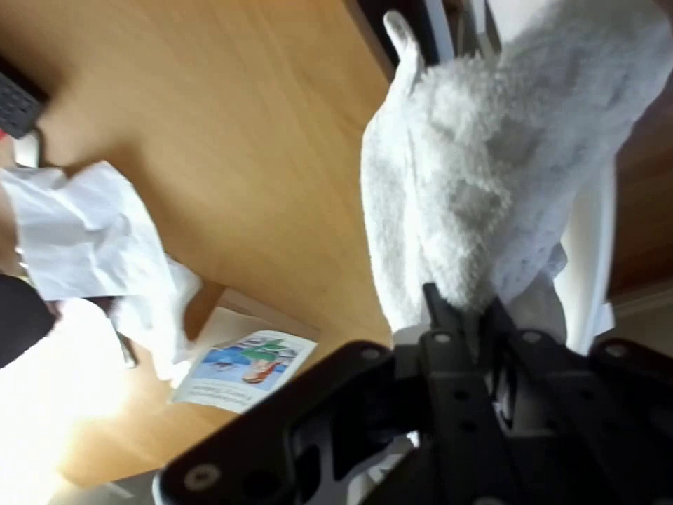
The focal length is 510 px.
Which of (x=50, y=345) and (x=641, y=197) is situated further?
(x=641, y=197)

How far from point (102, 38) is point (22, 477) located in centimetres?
96.7

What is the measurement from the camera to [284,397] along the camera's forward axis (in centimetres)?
10.4

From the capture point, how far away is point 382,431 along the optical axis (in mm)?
122

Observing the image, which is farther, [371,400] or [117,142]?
[117,142]

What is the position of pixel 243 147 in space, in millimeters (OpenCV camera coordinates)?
(-88, -100, 496)

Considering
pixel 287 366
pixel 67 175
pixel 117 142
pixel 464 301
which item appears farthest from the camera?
pixel 287 366

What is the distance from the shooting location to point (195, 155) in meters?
0.51

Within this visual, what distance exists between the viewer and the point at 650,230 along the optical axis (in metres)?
1.31

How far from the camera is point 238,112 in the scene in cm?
47.5

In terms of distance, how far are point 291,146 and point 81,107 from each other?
0.649ft

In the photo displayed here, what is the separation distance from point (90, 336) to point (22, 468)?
0.51 m

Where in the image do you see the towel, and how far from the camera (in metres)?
[498, 161], 0.136 metres

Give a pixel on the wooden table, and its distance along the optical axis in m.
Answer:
[253, 174], 0.514 m

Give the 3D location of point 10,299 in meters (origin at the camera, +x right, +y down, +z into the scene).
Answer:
(-0.388, 0.056, 0.638)

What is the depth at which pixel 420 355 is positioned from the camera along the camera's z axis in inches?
4.74

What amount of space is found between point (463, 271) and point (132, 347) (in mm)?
675

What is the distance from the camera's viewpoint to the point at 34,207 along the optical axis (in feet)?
1.85

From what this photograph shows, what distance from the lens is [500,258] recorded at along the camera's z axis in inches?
5.60
